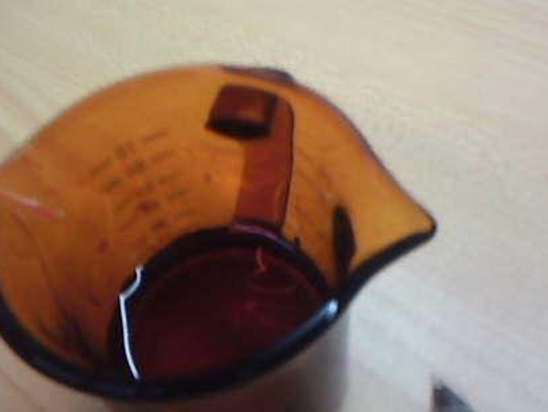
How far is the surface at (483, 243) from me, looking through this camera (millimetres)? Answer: 153 millimetres
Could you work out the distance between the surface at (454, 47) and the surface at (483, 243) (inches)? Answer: 2.9 inches
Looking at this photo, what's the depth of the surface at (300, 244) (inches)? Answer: 5.1 inches
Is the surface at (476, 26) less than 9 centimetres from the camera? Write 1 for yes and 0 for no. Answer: 0
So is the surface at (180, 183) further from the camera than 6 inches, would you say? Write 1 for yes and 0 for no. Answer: 0
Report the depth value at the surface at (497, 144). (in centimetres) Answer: 17.1 centimetres
